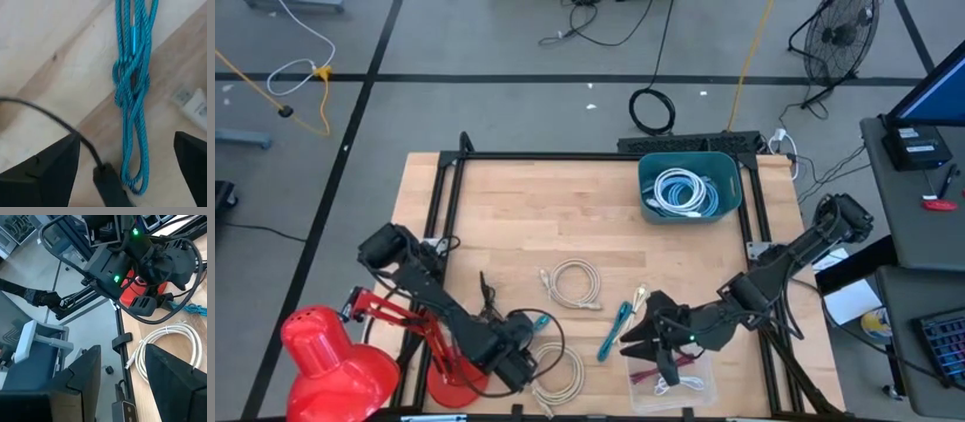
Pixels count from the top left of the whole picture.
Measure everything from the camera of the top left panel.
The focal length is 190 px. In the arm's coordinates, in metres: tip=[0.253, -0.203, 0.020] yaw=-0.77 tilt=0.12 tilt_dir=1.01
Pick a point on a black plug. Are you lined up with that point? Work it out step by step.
Black plug: pixel (106, 181)
Going straight down, the gripper lands at: (124, 124)
Gap right in the image ≈ -0.012 m
Gap up in the image ≈ -0.038 m
Image right, in the arm's axes = (cos(yaw), sin(yaw)) = (cos(-0.77), sin(-0.77)) = (0.718, -0.696)
Image up, in the arm's axes = (-sin(yaw), cos(yaw)) = (0.696, 0.718)
Move = gap right · image right + gap up · image up = -0.012 · (0.718, -0.696) + (-0.038) · (0.696, 0.718) = (-0.035, -0.019) m
Target = tip + move = (0.253, -0.203) + (-0.035, -0.019) = (0.218, -0.222) m
Distance to move = √((-0.035)² + (-0.019)²) = 0.040 m
Lined up (within 0.02 m)? 0.040 ≥ 0.02, so no
